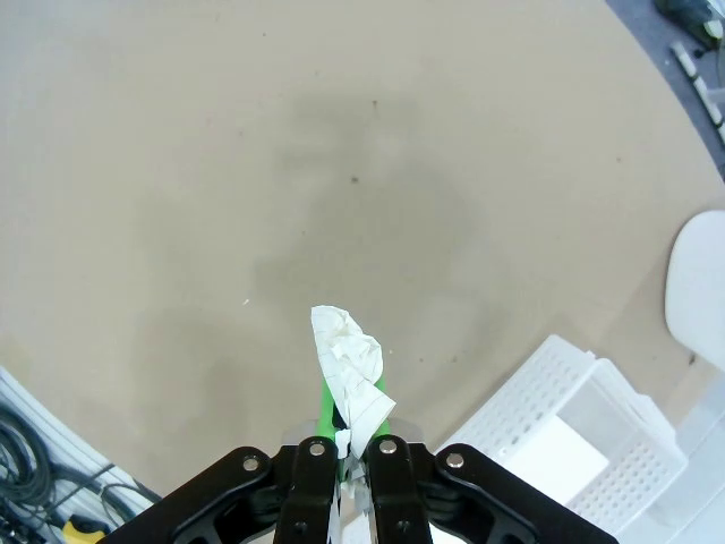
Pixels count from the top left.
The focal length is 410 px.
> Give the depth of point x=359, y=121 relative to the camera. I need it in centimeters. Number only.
25.6
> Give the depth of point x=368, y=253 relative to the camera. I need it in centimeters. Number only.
28.1
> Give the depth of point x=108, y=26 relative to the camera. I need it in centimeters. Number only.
22.0
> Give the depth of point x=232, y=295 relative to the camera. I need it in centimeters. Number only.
28.3
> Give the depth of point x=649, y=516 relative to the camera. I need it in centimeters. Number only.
97.5
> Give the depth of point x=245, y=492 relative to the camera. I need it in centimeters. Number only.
8.4
